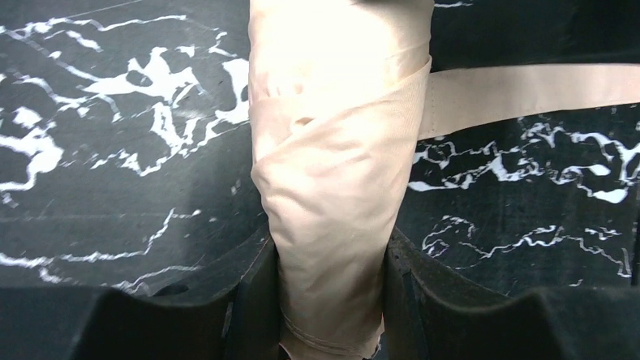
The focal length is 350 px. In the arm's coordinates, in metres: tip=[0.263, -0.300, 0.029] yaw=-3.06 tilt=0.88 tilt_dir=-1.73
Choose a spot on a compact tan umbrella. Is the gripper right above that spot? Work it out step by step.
Compact tan umbrella: pixel (342, 83)
Spot straight below the gripper: (332, 226)
Offset right in the image ≈ -0.011 m (as if seen from straight overhead; perspective puts the point's pixel right of the landing spot)
Offset up in the image ≈ 0.048 m
Image right, in the arm's axes = (cos(yaw), sin(yaw)) = (cos(-3.06), sin(-3.06)) = (-0.997, -0.082)
Image up, in the arm's axes = (-sin(yaw), cos(yaw)) = (0.082, -0.997)
Move = offset right · image right + offset up · image up = -0.011 · (-0.997, -0.082) + 0.048 · (0.082, -0.997) = (0.015, -0.047) m
Goal = tip + move = (0.263, -0.300) + (0.015, -0.047) = (0.278, -0.347) m
Distance to move = √(0.015² + (-0.047)²) = 0.049 m
Lined up (within 0.02 m)? 0.049 ≥ 0.02, so no
